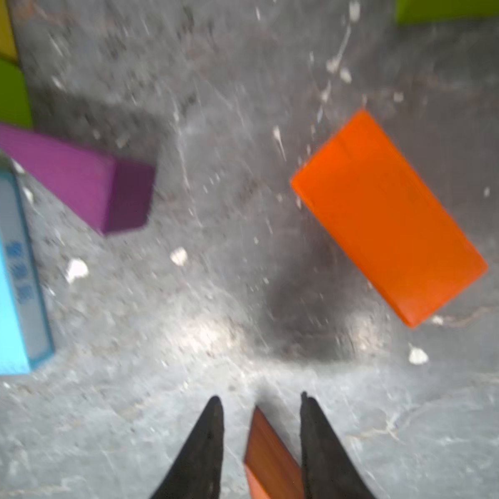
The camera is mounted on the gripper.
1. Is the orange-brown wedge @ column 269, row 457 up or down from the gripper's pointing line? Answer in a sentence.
In the end effector's frame, the vertical direction toward the orange-brown wedge @ column 269, row 457 is down.
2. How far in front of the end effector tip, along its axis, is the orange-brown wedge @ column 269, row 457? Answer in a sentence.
Depth-wise, along the approach, the orange-brown wedge @ column 269, row 457 lies in front of the fingers by 0.4in.
